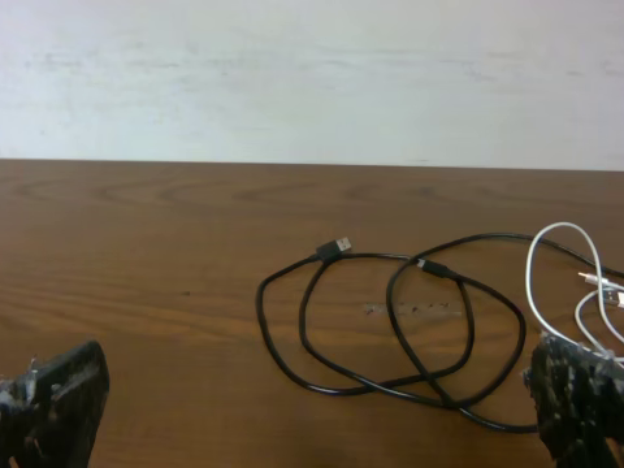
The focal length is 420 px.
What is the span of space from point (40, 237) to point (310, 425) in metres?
0.370

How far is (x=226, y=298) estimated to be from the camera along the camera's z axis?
1.207ft

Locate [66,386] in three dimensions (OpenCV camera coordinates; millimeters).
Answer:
(-46, 29, 78)

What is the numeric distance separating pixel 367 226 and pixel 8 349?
0.339 metres

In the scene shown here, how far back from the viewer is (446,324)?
336mm

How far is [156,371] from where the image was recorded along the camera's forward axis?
0.991 feet

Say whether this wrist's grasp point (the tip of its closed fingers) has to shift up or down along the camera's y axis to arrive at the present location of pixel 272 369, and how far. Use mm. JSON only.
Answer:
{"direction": "down", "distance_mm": 63}

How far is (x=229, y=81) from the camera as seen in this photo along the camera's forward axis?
540 millimetres

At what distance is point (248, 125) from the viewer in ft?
1.865

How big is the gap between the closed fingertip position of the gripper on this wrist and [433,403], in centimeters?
21.0

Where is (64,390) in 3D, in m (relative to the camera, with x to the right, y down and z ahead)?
(-0.046, 0.029, 0.078)

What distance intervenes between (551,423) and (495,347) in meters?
0.249

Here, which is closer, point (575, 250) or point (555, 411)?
point (555, 411)

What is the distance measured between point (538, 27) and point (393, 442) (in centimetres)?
45.8

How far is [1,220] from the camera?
0.488 metres

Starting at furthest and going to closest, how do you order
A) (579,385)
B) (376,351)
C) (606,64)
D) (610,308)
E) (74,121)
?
(74,121), (606,64), (610,308), (376,351), (579,385)

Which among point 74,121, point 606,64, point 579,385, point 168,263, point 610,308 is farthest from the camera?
point 74,121

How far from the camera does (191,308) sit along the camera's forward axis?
0.357 meters

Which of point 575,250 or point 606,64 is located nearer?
point 575,250

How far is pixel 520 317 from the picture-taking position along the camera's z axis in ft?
1.112

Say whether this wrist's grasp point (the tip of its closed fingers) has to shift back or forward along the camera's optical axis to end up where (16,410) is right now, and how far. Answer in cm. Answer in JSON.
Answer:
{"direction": "back", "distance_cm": 2.8}

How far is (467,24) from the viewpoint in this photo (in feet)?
1.546

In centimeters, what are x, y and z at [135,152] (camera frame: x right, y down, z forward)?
(-25.7, -11.9, 61.2)

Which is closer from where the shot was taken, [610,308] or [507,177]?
[610,308]

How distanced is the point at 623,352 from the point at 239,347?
0.284m

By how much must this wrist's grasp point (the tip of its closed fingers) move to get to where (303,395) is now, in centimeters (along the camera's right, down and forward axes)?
(-0.5, 7.4, 18.8)

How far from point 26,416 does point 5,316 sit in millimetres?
356
